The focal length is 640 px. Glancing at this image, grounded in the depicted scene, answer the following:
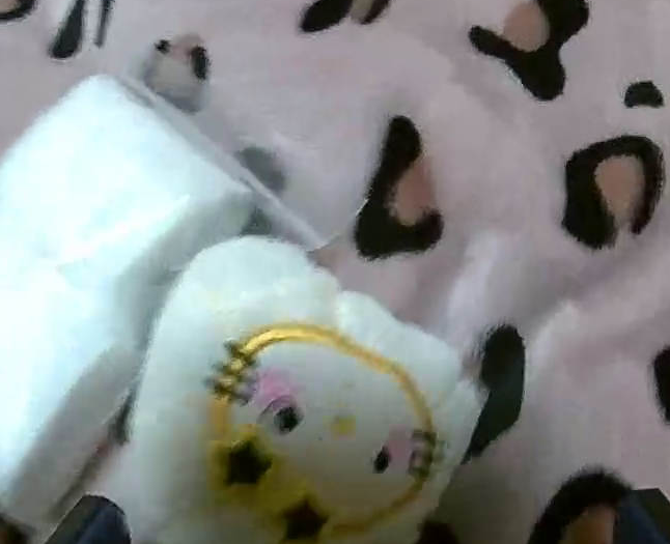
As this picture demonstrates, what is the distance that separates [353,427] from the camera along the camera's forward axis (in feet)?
0.323

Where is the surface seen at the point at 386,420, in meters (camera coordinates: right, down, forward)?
(0.008, 0.024, 0.100)

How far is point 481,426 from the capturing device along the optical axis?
12.6 cm

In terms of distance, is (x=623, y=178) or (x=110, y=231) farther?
(x=623, y=178)

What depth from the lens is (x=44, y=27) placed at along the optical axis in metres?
0.162

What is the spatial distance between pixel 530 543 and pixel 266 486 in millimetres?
58

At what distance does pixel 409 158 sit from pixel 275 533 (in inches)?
3.35

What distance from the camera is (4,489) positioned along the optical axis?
10.0 cm

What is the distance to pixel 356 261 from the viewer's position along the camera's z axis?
0.137 m

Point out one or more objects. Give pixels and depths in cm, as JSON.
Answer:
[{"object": "white plush toy", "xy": [302, 417], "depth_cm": 9.7}]

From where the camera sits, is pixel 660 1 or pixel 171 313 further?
pixel 660 1

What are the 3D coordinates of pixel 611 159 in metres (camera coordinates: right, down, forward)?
(0.063, -0.027, 0.136)

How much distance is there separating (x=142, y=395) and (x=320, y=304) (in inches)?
1.32

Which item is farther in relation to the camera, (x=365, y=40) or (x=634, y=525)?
(x=365, y=40)

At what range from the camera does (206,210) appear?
11.3cm

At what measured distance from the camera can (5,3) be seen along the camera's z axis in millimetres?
166

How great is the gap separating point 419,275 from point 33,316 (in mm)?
79

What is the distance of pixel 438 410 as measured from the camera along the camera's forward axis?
4.08 inches
